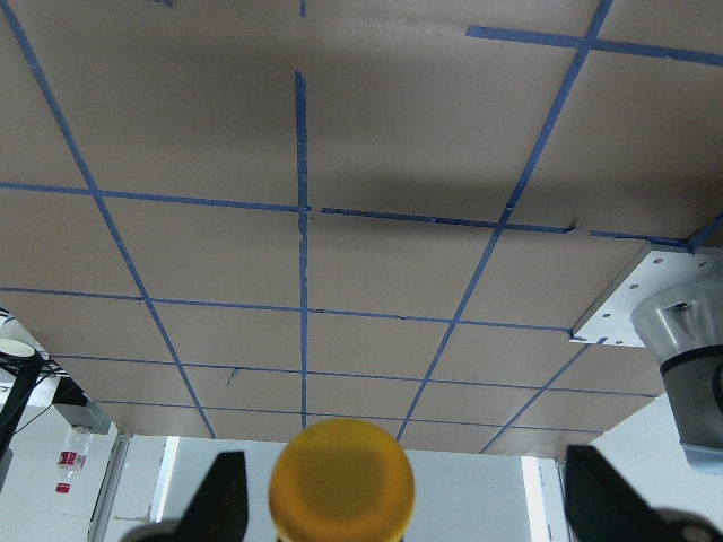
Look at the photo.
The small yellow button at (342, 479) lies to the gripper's left.
